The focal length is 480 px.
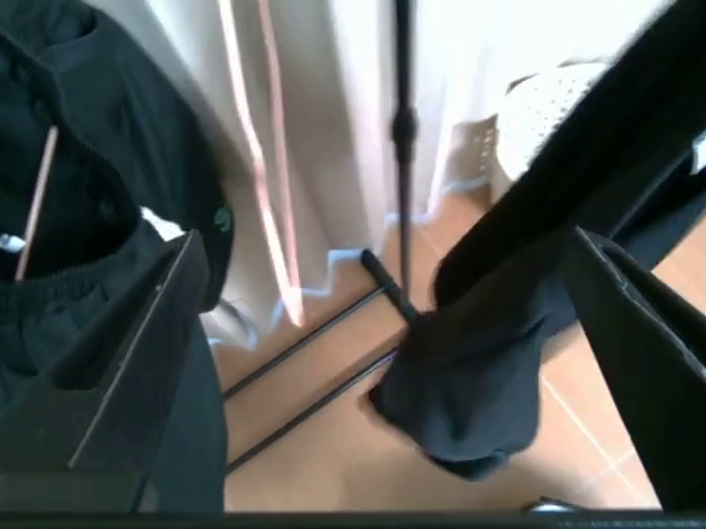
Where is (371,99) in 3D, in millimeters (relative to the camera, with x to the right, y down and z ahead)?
(38, -324, 938)

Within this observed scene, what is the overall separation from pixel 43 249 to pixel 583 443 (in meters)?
1.200

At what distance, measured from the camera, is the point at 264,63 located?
0.727m

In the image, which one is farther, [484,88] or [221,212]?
[484,88]

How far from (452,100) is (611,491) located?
957 mm

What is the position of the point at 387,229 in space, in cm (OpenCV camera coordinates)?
(10.6, -10.4, 143.7)

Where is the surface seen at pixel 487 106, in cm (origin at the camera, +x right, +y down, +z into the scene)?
(32.1, -37.5, 113.3)

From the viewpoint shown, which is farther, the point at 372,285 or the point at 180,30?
the point at 372,285

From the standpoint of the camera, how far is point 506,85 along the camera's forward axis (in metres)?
1.092

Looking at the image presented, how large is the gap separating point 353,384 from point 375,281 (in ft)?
0.974

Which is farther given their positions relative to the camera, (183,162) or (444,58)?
(444,58)

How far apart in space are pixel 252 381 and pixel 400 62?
103.1 centimetres

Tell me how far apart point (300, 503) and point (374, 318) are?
0.507 metres

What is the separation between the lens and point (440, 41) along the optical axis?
0.793m

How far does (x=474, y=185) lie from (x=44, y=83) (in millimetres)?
1259

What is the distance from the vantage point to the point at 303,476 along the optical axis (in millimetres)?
1205

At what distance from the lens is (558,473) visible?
113.1cm

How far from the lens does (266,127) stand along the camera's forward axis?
0.799 meters

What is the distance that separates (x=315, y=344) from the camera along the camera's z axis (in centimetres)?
133.3

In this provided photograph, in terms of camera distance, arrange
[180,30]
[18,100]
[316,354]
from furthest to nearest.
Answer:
[316,354], [180,30], [18,100]

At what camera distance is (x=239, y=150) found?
0.746 meters

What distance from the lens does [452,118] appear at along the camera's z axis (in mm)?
1075

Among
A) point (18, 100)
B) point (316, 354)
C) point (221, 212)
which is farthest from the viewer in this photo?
point (316, 354)
